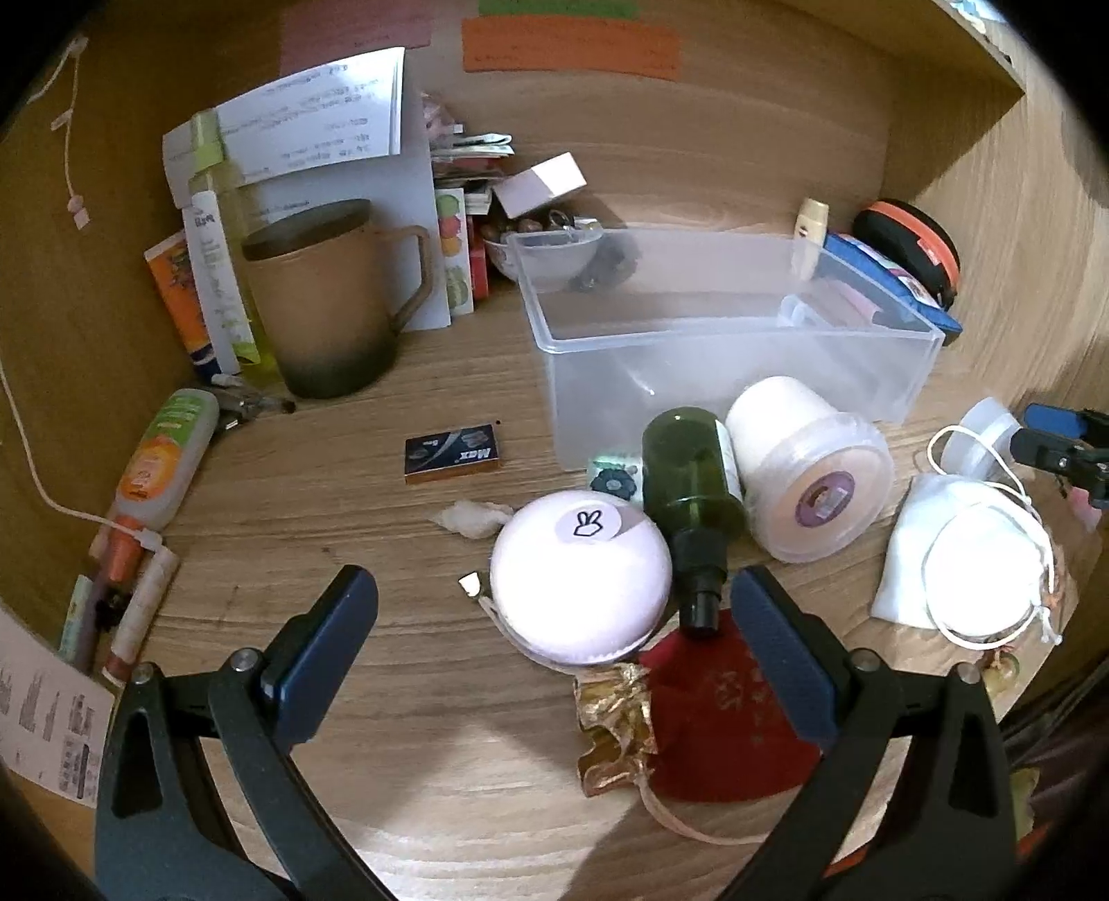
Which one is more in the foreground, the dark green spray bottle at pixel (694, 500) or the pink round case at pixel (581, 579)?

the pink round case

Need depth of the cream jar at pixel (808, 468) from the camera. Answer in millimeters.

133mm

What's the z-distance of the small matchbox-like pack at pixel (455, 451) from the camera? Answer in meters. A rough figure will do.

0.21m

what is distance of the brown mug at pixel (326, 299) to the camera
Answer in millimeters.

209mm

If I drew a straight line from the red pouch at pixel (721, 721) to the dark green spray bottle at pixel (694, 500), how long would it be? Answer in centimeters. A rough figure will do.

8cm

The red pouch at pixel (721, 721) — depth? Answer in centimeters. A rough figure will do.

10cm

